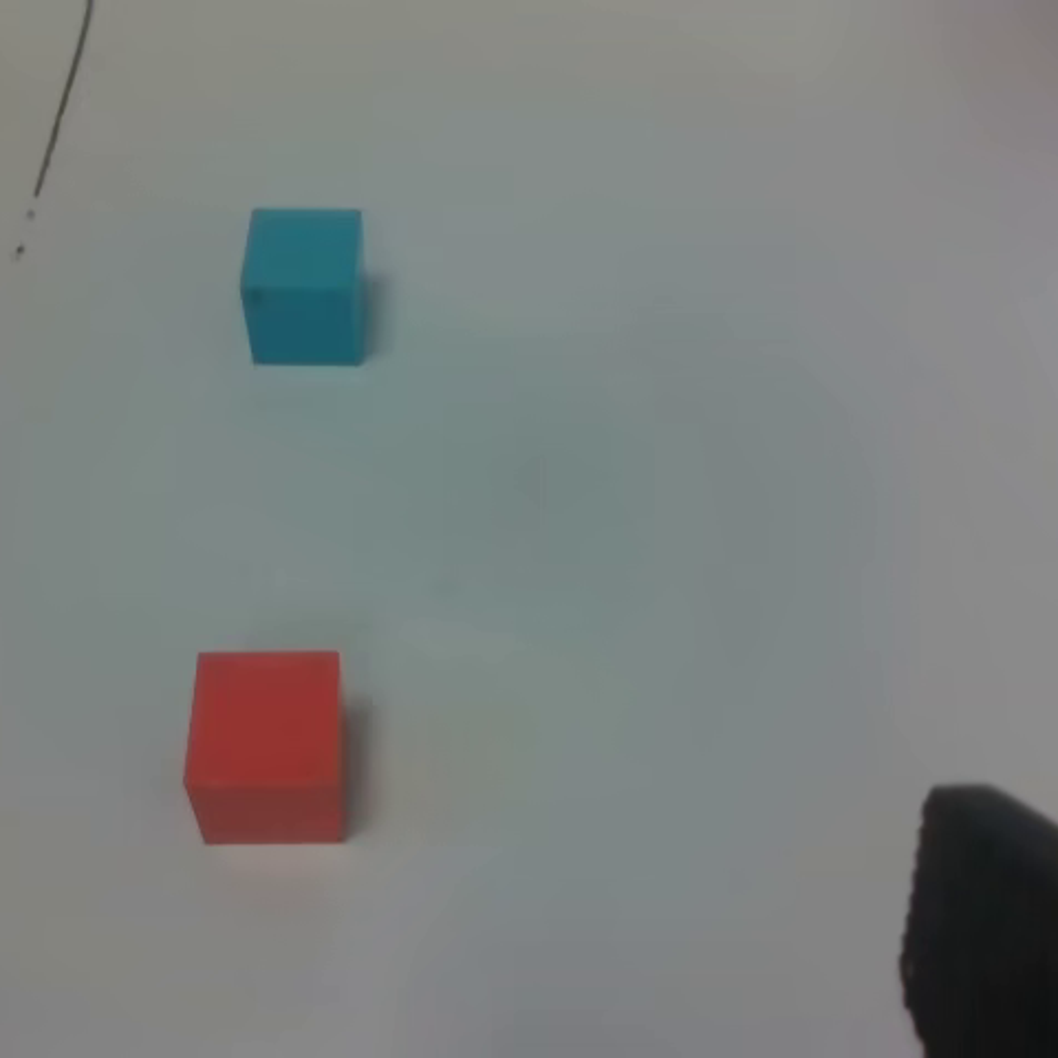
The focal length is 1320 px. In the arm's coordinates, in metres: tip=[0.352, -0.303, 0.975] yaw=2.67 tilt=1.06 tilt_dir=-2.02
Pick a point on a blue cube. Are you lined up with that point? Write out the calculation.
Blue cube: at (309, 285)
Where the gripper would land if it went straight down: below the image
Offset right in the image: about -0.029 m
Offset up in the image: about 0.297 m
Image right, in the arm's axes = (cos(yaw), sin(yaw)) = (cos(2.67), sin(2.67)) = (-0.891, 0.454)
Image up, in the arm's axes = (-sin(yaw), cos(yaw)) = (-0.454, -0.891)
Move = offset right * image right + offset up * image up = -0.029 * (-0.891, 0.454) + 0.297 * (-0.454, -0.891) = (-0.109, -0.278) m
Goal = tip + move = (0.352, -0.303) + (-0.109, -0.278) = (0.243, -0.581) m
Length of the move = sqrt((-0.109)^2 + (-0.278)^2) = 0.299 m
Lined up (within 0.02 m)? 0.299 >= 0.02, so no
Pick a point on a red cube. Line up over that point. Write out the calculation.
Red cube: at (267, 748)
Where the gripper would land if it went straight down: below the image
Offset right in the image: about -0.037 m
Offset up in the image: about 0.120 m
Image right, in the arm's axes = (cos(yaw), sin(yaw)) = (cos(2.67), sin(2.67)) = (-0.891, 0.454)
Image up, in the arm's axes = (-sin(yaw), cos(yaw)) = (-0.454, -0.891)
Move = offset right * image right + offset up * image up = -0.037 * (-0.891, 0.454) + 0.120 * (-0.454, -0.891) = (-0.022, -0.124) m
Goal = tip + move = (0.352, -0.303) + (-0.022, -0.124) = (0.330, -0.427) m
Length of the move = sqrt((-0.022)^2 + (-0.124)^2) = 0.126 m
Lined up already (within 0.02 m)? 0.126 >= 0.02, so no
